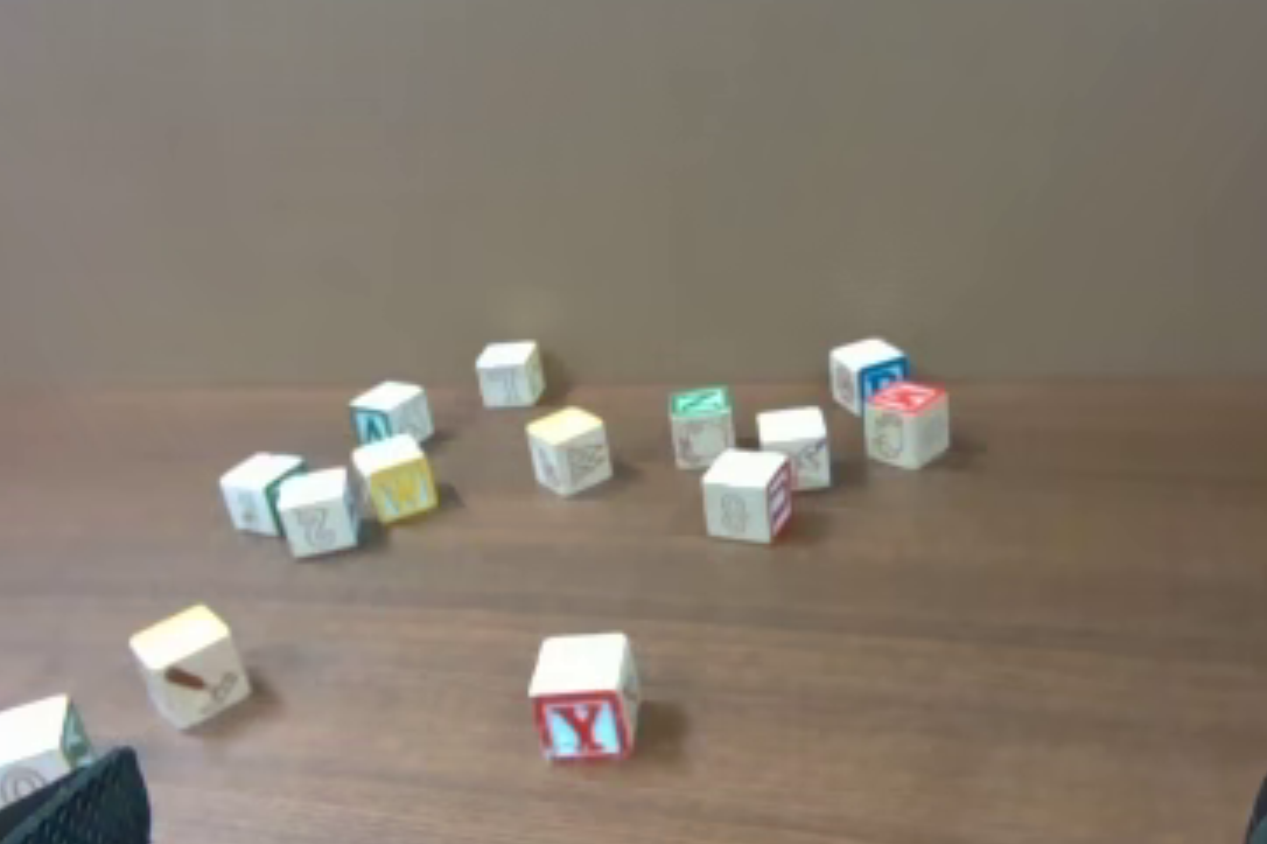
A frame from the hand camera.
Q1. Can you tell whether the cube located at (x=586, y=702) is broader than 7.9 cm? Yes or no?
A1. No

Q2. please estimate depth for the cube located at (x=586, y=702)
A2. Estimated at 376 mm.

